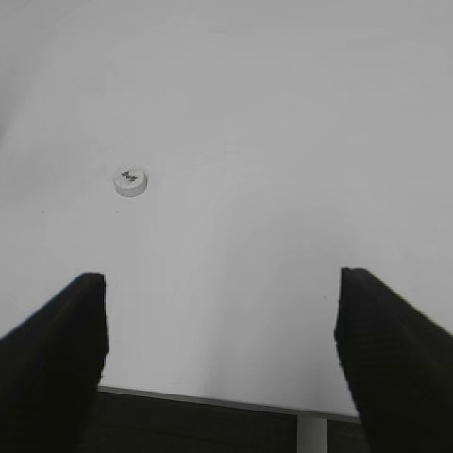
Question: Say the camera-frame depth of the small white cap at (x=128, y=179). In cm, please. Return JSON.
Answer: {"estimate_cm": 41.8}

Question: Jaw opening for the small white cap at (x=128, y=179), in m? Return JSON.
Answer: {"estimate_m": 0.028}

